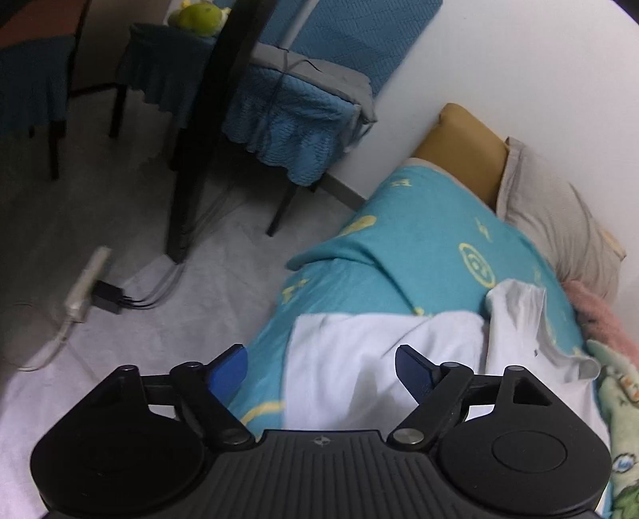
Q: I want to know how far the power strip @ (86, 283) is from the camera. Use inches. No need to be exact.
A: 17 inches.
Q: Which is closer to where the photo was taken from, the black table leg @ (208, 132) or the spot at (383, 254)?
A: The spot at (383, 254).
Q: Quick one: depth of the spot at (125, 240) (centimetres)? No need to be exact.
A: 57 centimetres.
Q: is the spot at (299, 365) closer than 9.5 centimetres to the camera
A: No.
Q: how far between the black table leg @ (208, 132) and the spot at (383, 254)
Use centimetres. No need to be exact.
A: 34 centimetres.
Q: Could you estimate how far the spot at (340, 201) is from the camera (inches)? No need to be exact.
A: 44 inches.
